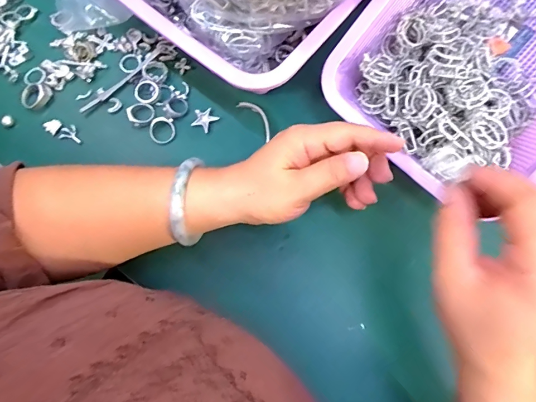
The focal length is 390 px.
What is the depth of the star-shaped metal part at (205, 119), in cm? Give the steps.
Edge pixels: (210, 108), (195, 126)
Physical size ≈ 2.3 cm
Size in pixels = √((210 − 195)² + (126 − 108)²) = 23 px
Depth = focal length × physical size ÷ size in pixels = 390 × 2.3 ÷ 23 = 39.0 cm
